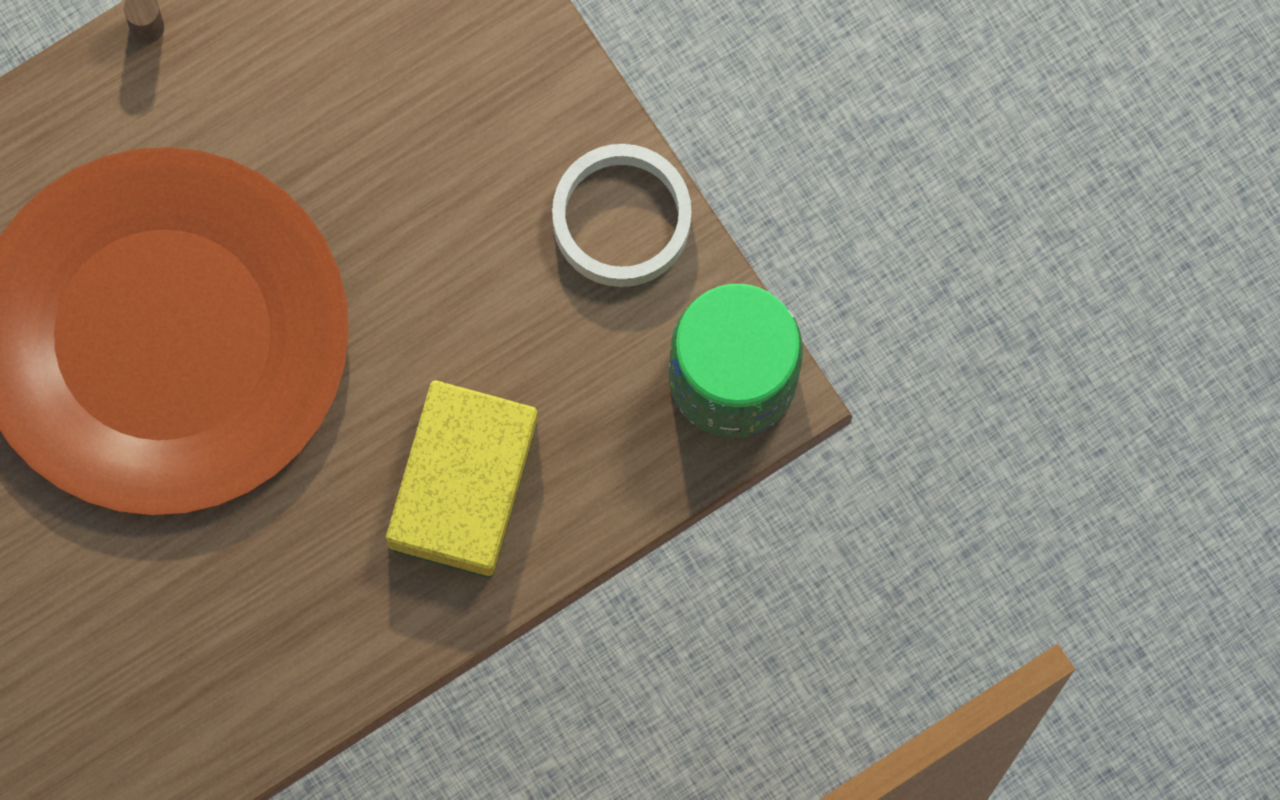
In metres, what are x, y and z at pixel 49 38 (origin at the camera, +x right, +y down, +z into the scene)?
(-0.503, -0.308, 4.135)

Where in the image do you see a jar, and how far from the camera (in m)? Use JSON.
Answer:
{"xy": [735, 360], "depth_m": 3.122}

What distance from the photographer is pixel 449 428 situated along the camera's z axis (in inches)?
125.08

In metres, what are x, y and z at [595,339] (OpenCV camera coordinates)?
(-0.030, -0.040, 3.229)

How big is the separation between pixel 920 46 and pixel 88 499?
1.191 m

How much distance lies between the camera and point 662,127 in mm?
4126

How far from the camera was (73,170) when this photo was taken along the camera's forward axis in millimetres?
3228

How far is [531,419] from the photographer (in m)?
3.179

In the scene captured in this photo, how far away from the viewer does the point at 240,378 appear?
3.217 m

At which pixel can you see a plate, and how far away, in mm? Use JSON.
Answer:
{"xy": [166, 330], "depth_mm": 3223}

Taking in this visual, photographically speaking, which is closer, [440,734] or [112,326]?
[112,326]

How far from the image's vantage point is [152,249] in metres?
3.234

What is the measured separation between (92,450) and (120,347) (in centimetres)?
7.3

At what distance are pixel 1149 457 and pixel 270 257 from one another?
109.0 cm

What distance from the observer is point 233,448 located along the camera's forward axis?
320.0 centimetres

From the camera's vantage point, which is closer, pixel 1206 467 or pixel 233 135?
pixel 233 135

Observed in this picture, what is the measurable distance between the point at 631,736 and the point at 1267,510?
566mm

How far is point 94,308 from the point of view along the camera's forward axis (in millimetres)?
3225
